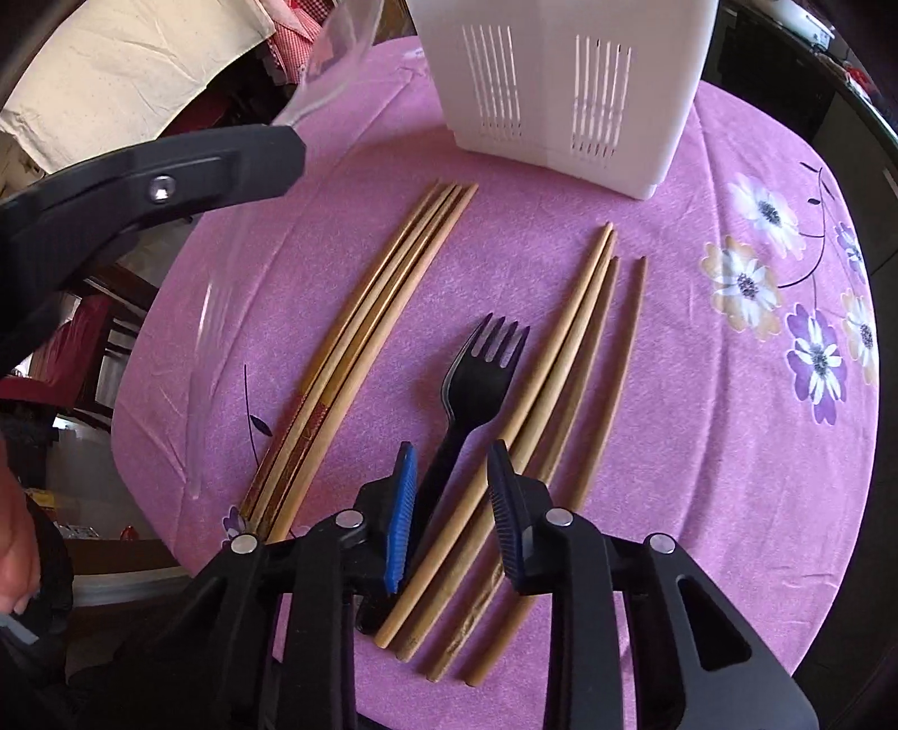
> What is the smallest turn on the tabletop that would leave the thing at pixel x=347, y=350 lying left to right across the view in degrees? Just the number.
62
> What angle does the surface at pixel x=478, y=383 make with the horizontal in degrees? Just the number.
4
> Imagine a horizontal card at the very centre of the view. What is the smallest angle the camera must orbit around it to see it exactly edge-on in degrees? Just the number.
70
